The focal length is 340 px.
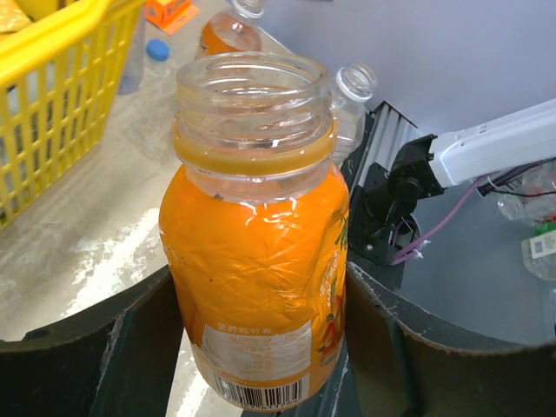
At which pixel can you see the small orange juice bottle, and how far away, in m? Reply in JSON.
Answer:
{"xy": [256, 261], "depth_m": 0.082}

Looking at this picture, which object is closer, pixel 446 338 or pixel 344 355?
pixel 446 338

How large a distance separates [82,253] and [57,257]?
0.022 meters

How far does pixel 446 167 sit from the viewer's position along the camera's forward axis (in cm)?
43.5

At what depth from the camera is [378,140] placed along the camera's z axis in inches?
26.89

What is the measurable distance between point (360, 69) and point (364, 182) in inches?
11.49

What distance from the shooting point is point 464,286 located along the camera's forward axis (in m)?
0.604

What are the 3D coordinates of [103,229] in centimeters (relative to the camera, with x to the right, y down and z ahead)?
(-20.0, 2.1, 37.4)

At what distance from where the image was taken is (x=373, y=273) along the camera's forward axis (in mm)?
516

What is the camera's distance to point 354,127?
13.93 inches

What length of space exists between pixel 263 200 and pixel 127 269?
33.8 centimetres

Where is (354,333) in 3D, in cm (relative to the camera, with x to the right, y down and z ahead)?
(2.5, 4.3, 12.0)

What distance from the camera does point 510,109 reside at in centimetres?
65.8

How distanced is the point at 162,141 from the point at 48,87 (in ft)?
0.735

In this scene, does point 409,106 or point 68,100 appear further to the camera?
point 409,106

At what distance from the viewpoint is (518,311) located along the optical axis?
2.117 ft

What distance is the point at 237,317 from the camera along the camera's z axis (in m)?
0.089
